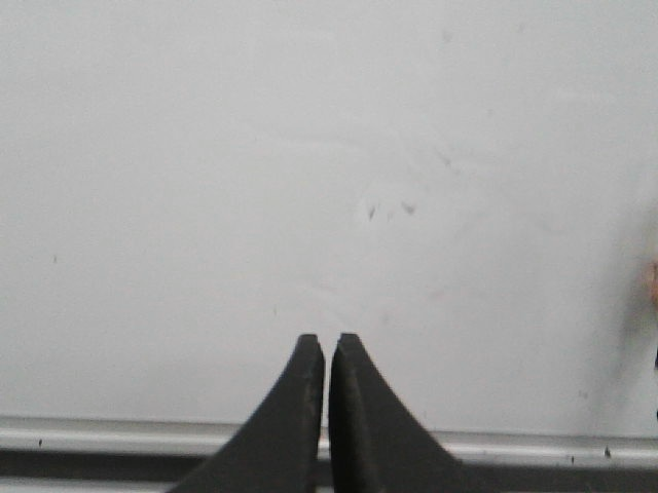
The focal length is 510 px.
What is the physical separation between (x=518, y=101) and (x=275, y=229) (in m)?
0.120

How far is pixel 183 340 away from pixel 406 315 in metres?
0.110

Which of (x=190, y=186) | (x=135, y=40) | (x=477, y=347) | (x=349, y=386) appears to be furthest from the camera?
(x=477, y=347)

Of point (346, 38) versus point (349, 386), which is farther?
point (346, 38)

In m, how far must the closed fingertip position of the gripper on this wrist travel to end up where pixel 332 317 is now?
0.133

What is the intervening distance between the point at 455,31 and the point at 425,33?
0.012m

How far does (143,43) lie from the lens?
20.3 cm

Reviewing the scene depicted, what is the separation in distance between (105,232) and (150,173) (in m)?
0.035

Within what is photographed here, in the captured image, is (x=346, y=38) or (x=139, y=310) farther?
(x=139, y=310)

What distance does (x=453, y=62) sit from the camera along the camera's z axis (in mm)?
210

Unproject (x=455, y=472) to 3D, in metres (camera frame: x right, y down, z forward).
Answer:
(0.016, 0.032, 0.065)

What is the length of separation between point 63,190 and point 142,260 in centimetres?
4.4

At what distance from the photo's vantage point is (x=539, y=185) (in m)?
0.230

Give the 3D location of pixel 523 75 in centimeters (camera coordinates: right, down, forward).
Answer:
(8.1, -6.3, 21.3)

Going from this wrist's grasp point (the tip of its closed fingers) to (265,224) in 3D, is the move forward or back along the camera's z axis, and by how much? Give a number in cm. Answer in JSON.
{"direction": "forward", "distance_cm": 11.4}

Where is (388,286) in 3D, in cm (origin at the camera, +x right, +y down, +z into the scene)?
(2.8, 2.9, 24.4)

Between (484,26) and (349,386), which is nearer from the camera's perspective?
(349,386)

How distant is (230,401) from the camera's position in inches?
10.33

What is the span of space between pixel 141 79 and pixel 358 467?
18.6cm

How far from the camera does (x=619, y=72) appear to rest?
0.215 metres

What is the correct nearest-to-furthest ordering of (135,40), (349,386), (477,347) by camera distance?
(349,386) < (135,40) < (477,347)

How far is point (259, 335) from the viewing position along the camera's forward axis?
25.0 cm

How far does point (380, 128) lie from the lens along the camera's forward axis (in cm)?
21.8

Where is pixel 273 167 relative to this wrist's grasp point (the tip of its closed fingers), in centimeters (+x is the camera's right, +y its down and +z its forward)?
(-2.4, -5.9, 10.6)

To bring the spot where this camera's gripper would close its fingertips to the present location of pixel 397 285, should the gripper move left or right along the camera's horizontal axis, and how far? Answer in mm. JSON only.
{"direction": "right", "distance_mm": 33}

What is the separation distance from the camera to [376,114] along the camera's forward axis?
0.216 m

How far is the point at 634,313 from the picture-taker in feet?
0.836
